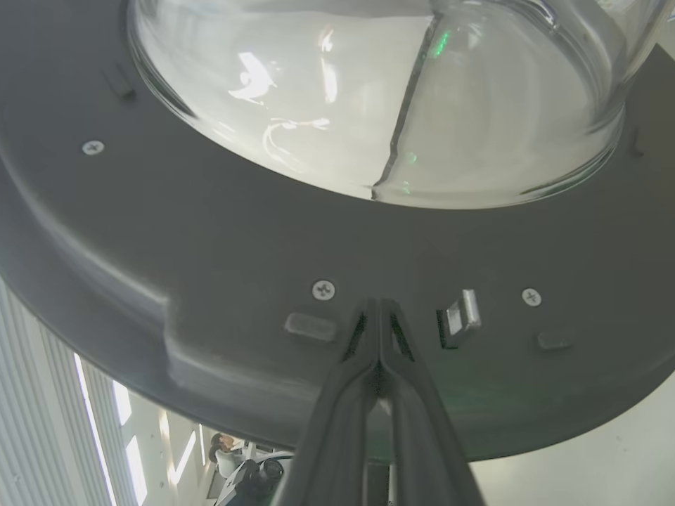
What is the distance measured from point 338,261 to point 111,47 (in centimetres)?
12.4

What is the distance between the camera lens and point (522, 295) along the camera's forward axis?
111 millimetres

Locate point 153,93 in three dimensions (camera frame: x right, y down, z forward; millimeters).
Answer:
(-69, -60, 134)

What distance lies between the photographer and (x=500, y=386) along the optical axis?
0.10 m

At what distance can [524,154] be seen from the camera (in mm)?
140

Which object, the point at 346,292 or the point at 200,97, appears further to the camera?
the point at 200,97

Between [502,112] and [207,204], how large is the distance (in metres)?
0.12

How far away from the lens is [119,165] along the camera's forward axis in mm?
119

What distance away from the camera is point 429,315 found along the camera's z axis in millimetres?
105

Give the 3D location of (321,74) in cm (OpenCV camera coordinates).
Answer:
(-0.6, -7.0, 13.7)

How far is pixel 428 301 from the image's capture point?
108 millimetres

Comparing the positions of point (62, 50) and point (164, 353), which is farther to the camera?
point (62, 50)

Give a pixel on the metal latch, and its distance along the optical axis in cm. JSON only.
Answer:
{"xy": [460, 316], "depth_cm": 10.5}

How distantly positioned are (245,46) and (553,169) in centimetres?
13.4

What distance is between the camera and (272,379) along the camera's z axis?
9.2cm

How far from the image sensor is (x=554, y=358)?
10.2cm

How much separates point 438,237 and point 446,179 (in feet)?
0.10
